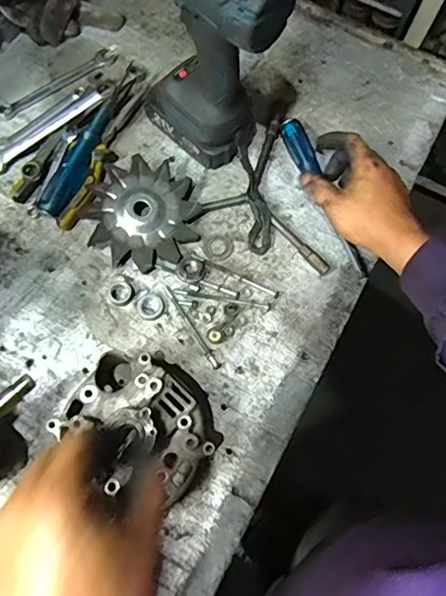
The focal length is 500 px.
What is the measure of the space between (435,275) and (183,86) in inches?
12.06

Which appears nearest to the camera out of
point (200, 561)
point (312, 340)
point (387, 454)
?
point (200, 561)

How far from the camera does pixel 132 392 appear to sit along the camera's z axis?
428mm

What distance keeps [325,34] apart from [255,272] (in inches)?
13.49

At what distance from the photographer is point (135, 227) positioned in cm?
50.9

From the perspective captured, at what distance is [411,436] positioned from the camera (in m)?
1.284

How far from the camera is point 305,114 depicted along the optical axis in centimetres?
59.2

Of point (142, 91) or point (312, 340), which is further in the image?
point (142, 91)

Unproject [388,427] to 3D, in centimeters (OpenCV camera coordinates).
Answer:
(42.1, 32.8, 130.3)

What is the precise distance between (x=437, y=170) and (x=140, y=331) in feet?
4.004

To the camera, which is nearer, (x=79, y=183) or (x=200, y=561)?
(x=200, y=561)

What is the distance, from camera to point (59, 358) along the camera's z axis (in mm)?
493

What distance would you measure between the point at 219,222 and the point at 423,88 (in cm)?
31.5

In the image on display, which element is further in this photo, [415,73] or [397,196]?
[415,73]

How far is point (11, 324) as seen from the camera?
19.66 inches

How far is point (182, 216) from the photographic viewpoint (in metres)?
0.522

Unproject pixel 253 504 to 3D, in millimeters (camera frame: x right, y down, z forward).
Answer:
(28, 187, 466)

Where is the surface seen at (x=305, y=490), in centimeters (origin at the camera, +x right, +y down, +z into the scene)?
(21.7, 50.1, 134.1)

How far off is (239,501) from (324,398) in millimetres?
918

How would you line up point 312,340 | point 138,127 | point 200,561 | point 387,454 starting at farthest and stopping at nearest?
point 387,454 → point 138,127 → point 312,340 → point 200,561

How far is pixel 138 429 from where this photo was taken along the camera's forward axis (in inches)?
16.01

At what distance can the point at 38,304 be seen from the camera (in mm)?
507

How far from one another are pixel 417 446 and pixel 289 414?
3.046ft
